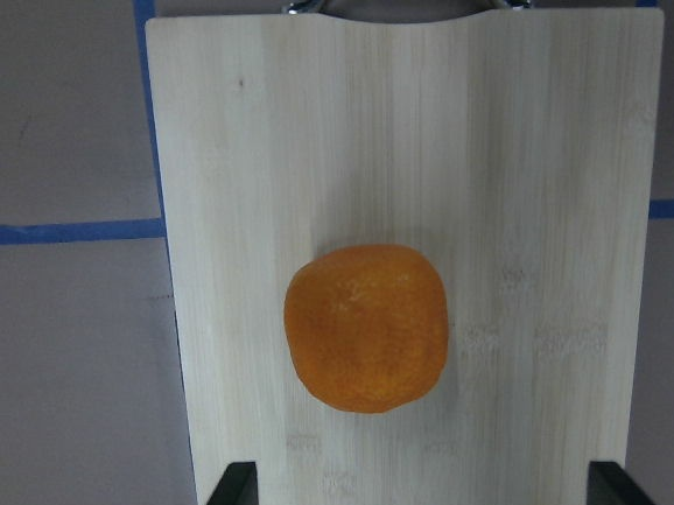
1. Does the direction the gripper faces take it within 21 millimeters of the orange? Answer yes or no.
no
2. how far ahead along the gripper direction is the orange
~57 millimeters
